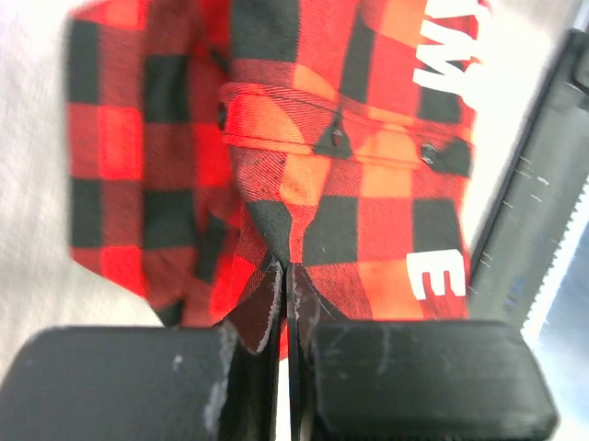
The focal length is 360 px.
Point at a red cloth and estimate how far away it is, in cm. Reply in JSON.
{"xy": [304, 138], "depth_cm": 16.7}
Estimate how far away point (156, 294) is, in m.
0.222
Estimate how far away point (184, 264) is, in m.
0.223
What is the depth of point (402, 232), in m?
0.216
